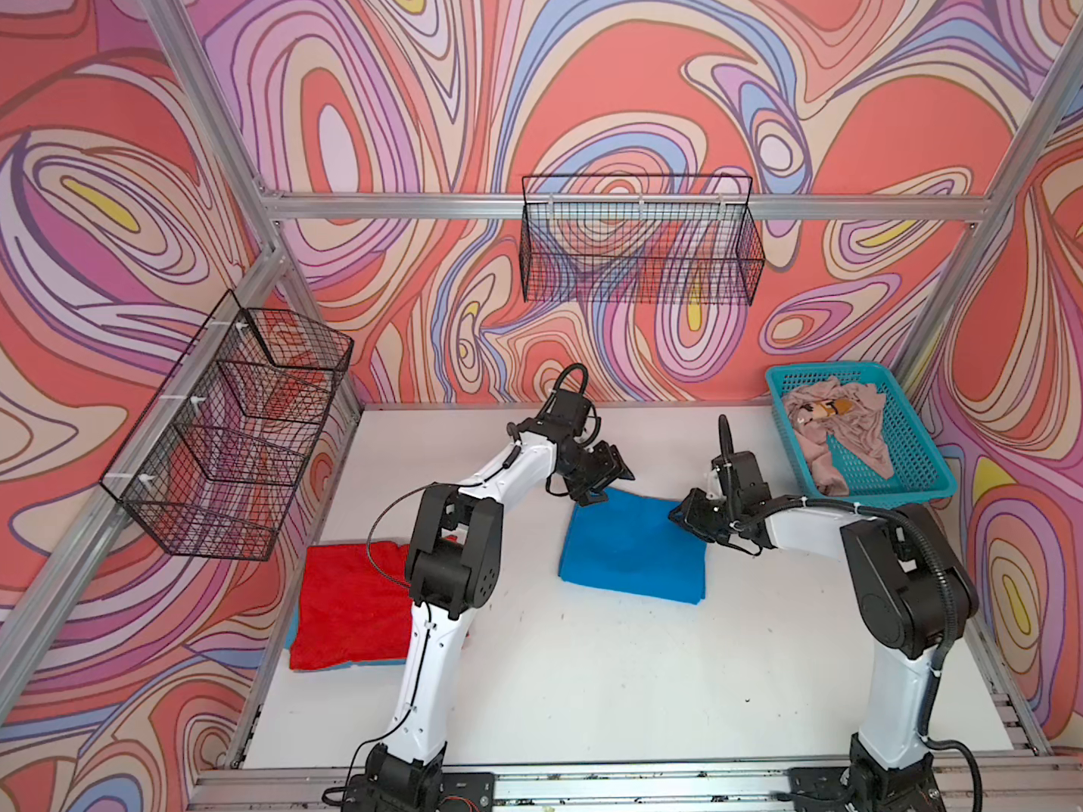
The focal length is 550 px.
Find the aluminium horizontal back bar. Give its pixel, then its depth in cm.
(276, 207), 90.7 cm
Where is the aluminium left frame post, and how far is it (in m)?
(93, 535), 0.585 m
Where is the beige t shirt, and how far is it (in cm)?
(853, 414), 117.7 cm
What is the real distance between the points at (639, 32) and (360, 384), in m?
0.86
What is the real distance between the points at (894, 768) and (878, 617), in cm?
21.7
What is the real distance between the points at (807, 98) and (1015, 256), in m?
0.43
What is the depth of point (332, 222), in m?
0.96
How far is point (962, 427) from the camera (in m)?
1.03
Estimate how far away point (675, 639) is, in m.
0.90
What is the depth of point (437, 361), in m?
1.19
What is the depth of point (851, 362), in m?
1.21
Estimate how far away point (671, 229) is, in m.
1.03
